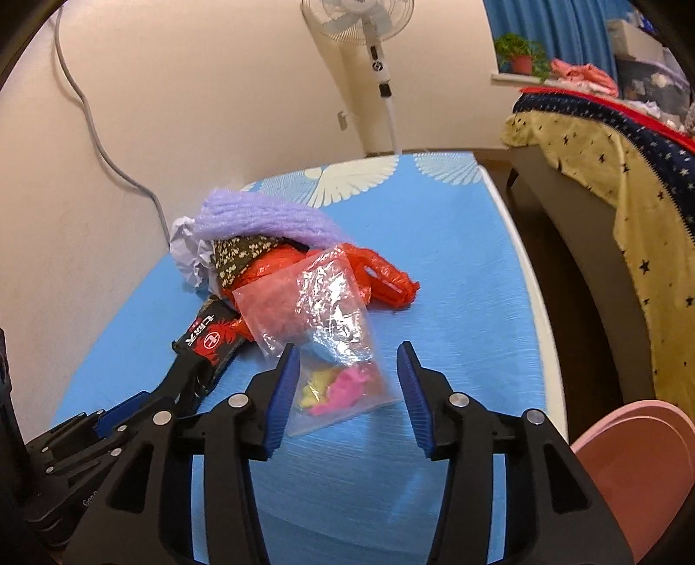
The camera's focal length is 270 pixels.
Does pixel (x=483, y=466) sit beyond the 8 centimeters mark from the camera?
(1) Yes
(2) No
2
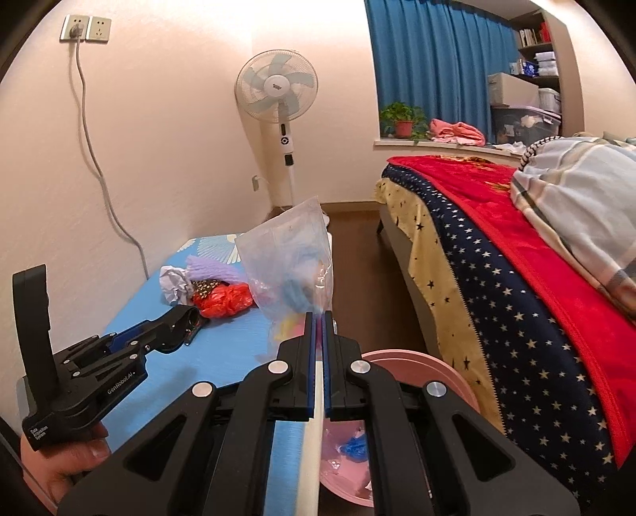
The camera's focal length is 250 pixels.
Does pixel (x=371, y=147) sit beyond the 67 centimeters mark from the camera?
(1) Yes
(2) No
1
